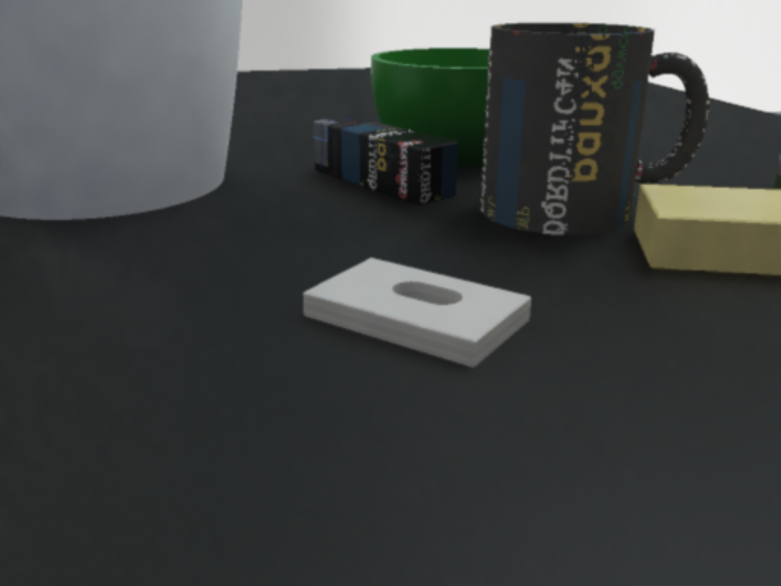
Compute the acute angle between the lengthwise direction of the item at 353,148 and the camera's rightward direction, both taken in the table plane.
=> 50 deg
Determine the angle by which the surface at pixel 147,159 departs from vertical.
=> 11 deg
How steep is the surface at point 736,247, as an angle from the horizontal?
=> 90 deg
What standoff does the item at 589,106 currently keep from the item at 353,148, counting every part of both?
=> 17 millimetres
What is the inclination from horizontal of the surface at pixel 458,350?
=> 90 deg
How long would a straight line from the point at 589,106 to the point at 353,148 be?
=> 140 millimetres
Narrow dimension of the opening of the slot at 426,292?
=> 14 millimetres
